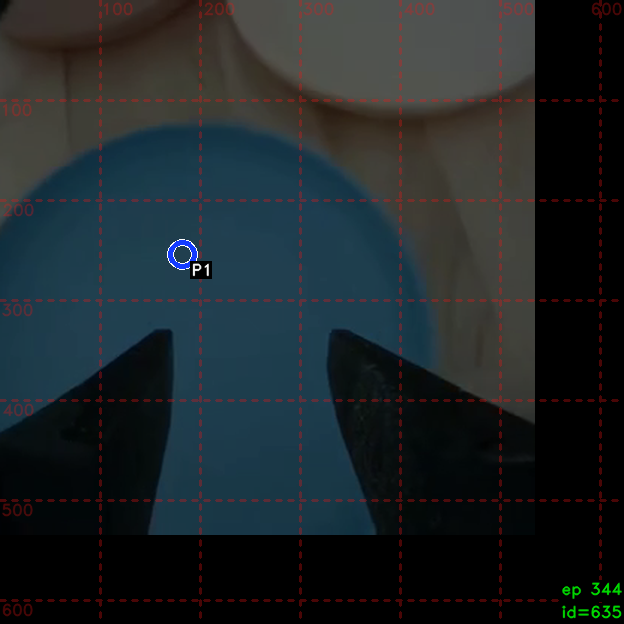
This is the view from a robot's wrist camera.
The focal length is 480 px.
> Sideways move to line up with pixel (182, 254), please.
left: 2.7 cm
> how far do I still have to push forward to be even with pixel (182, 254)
12.1 cm
